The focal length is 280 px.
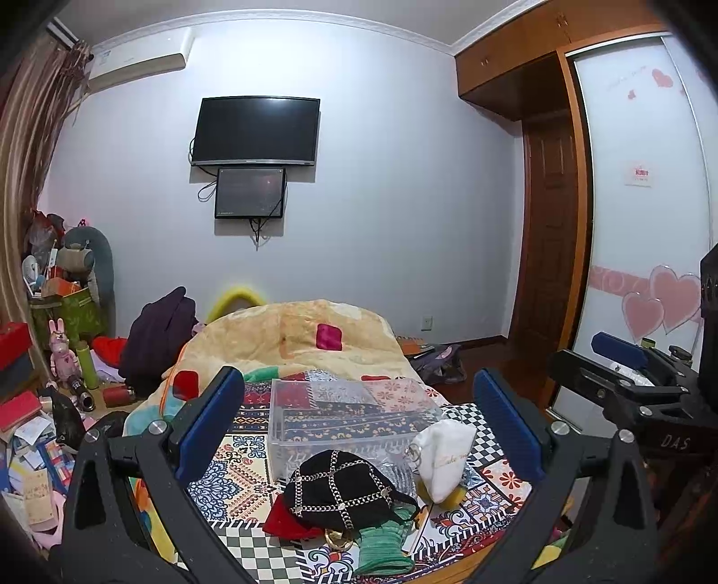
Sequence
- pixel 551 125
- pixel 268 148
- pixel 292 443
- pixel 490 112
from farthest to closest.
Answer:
pixel 490 112 > pixel 551 125 > pixel 268 148 > pixel 292 443

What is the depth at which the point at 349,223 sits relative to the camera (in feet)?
5.435

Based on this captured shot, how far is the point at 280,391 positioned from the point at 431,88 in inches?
83.89

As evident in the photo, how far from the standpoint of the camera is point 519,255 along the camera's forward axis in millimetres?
2071

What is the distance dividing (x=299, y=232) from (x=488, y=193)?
147.1 cm

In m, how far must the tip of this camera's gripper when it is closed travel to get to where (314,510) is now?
0.219

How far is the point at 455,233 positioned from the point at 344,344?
55.04 inches

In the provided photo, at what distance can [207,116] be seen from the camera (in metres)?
1.171

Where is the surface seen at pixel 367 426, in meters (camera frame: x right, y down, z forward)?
(0.014, 0.237, 0.440)

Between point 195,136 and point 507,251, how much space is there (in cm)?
244.1

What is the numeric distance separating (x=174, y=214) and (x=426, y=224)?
1.626 metres

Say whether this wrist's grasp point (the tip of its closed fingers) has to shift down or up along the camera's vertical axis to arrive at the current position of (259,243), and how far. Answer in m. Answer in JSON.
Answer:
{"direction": "up", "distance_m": 0.308}

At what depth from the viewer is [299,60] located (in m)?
1.297

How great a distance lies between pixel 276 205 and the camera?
1.430 m

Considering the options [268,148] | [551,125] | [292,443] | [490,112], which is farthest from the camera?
[490,112]

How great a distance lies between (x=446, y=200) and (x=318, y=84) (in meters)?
1.182

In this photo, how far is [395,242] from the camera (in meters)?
1.775

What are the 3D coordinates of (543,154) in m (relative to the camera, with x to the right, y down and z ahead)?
(1.495, -1.102, 1.678)

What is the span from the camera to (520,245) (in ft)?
6.749

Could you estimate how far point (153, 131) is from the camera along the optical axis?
112.8cm

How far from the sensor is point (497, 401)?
0.087 metres

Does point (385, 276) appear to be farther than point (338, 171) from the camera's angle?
Yes

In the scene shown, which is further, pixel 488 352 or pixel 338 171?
pixel 488 352

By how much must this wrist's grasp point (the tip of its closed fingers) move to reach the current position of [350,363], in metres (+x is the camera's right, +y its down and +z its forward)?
(-0.025, 0.177, 0.647)

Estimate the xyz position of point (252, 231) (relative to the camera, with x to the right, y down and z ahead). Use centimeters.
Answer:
(-62.1, -34.0, 149.2)

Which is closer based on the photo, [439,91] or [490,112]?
[439,91]

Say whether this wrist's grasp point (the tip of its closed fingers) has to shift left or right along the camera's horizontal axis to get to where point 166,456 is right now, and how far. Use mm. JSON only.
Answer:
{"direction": "left", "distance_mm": 54}
